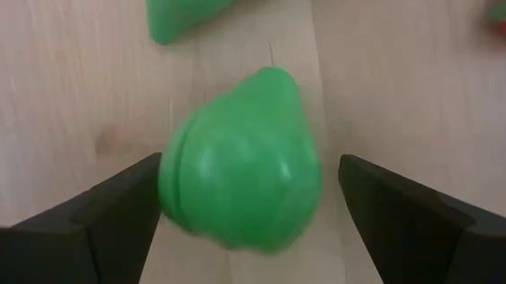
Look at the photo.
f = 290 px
Give me the width of the green pear-shaped toy at (241, 175), please.
A) 3.0 centimeters
B) 4.8 centimeters
C) 1.8 centimeters
Answer: B
